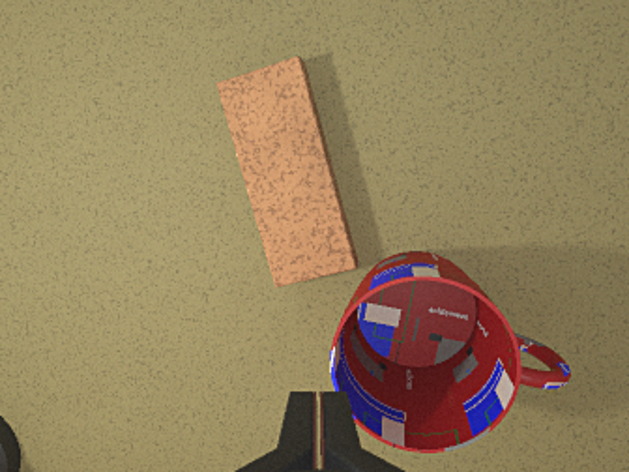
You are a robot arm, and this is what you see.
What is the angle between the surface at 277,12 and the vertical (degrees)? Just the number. 90
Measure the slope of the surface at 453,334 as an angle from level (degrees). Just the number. 0
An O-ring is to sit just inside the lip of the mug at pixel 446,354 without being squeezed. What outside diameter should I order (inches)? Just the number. 3.7
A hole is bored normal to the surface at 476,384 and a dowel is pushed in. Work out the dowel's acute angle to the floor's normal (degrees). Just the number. 87
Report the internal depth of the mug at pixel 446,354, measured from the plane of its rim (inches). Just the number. 4.0
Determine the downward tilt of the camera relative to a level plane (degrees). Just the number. 78
